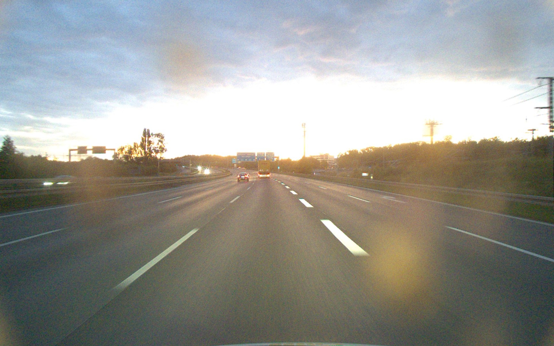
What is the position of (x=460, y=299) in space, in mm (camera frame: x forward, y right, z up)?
(5781, 2216, -1532)

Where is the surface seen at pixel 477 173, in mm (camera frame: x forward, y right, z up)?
(31078, 13058, -227)

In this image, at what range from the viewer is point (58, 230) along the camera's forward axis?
41.6ft

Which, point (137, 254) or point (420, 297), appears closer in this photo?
point (420, 297)

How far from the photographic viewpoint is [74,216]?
17.0 m

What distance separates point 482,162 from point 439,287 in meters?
30.6

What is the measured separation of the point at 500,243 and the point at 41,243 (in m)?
10.2

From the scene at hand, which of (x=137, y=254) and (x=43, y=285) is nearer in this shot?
(x=43, y=285)

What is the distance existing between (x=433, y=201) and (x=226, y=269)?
19.3 meters

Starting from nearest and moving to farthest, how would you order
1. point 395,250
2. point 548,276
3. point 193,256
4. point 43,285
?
point 43,285, point 548,276, point 193,256, point 395,250

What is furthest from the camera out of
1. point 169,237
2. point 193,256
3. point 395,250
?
point 169,237

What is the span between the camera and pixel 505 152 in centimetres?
3125

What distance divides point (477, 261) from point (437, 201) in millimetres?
16964

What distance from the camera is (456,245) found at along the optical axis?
10166 millimetres

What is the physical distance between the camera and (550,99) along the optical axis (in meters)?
51.7

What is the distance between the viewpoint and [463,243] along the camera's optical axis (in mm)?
10362

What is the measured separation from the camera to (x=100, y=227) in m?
13.5

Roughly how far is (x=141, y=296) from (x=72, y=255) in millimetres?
3574

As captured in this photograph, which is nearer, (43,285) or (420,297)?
(420,297)

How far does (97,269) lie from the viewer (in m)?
7.47

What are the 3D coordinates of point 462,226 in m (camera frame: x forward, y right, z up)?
(13.66, 5.32, -1.57)

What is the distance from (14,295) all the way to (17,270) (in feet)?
6.04

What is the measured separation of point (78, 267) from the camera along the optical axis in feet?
25.3
